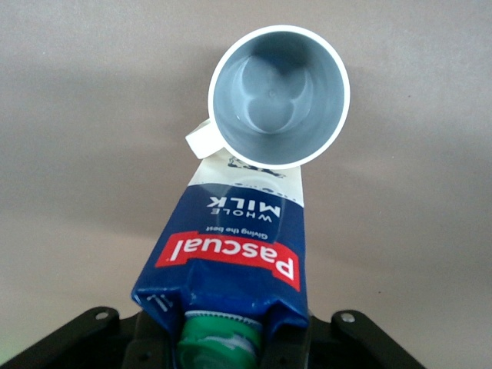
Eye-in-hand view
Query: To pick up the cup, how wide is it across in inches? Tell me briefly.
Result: 3.3 inches
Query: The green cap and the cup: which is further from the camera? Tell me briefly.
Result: Probably the cup.
